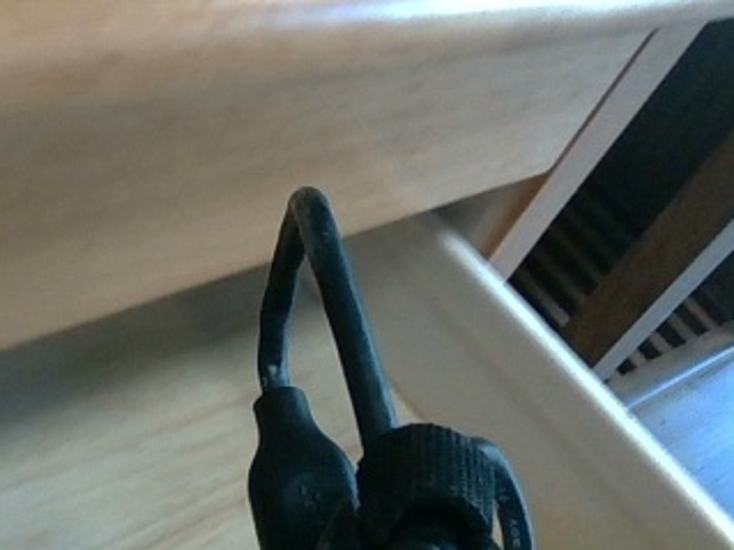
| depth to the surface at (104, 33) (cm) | 12.1 |
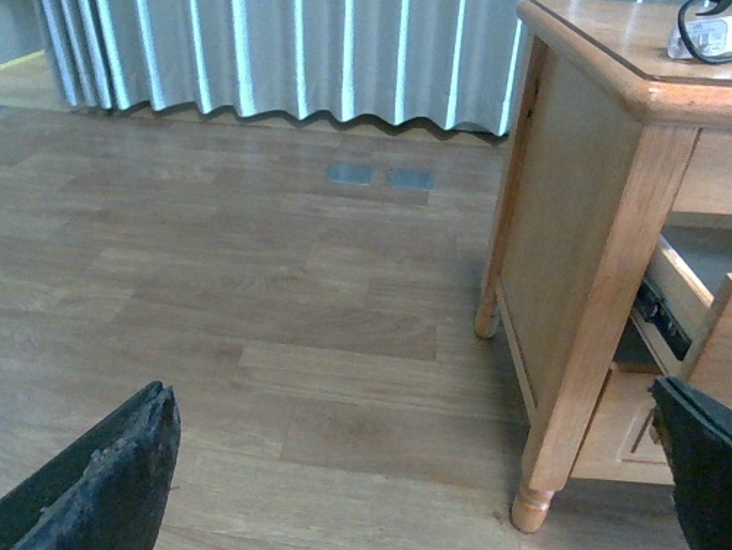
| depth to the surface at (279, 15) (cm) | 186.2 |
